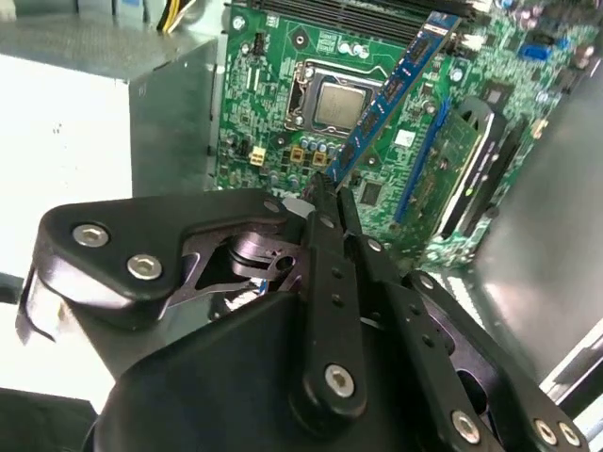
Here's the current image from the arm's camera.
i need the depth for the processor socket @ (334, 104)
A: 5.5 inches
B: 2.8 inches
C: 1.4 inches
D: 10.8 inches
=> D: 10.8 inches
the depth at pixel (529, 272)?
A: 5.2 inches
B: 10.9 inches
=> B: 10.9 inches
Farther one, the ram @ (391, 89) or pixel (128, 266)?
A: pixel (128, 266)
B: the ram @ (391, 89)
=> B: the ram @ (391, 89)
How far away does pixel (526, 287) sit from the point where this was shot?
A: 5.6 inches
B: 10.9 inches
=> B: 10.9 inches
How far off is pixel (55, 136) from whoever took this picture?
A: 3.9 inches
B: 6.0 inches
C: 9.1 inches
D: 13.7 inches
=> B: 6.0 inches
Depth estimate for pixel (326, 182), please.
A: 2.7 inches
B: 6.5 inches
C: 4.2 inches
D: 1.8 inches
=> B: 6.5 inches
